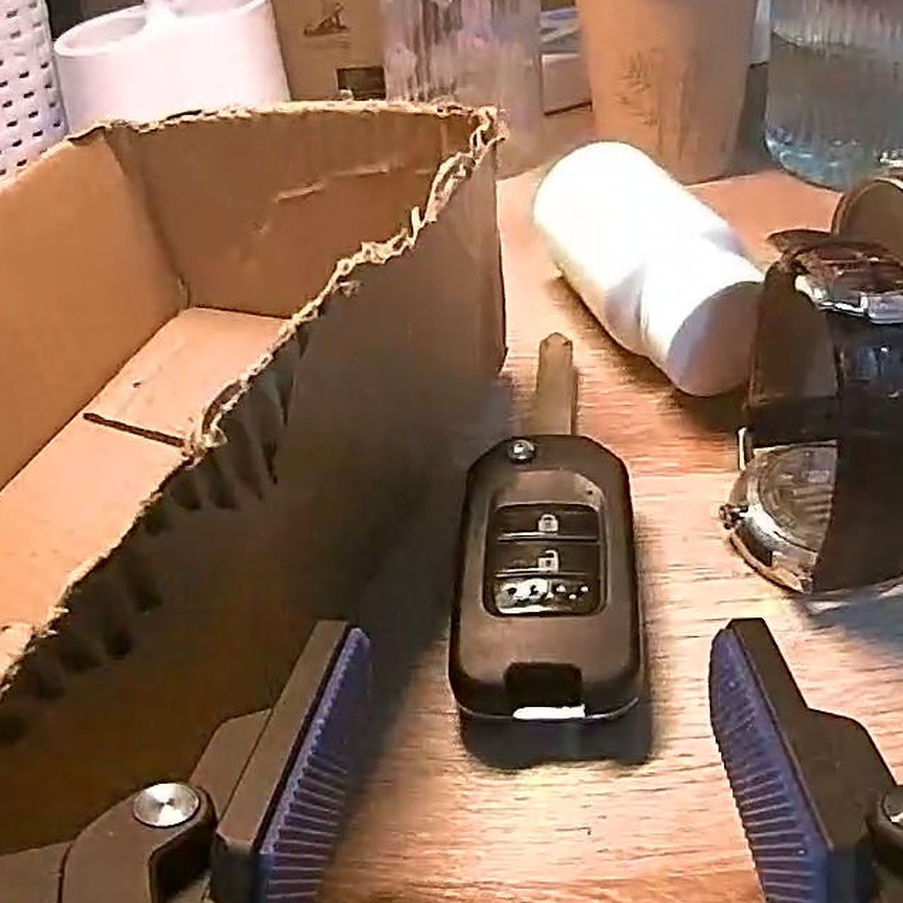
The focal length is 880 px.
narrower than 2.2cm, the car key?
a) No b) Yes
a)
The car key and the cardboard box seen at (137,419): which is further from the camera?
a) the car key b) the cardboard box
b)
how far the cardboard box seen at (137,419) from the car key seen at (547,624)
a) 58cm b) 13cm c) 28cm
b)
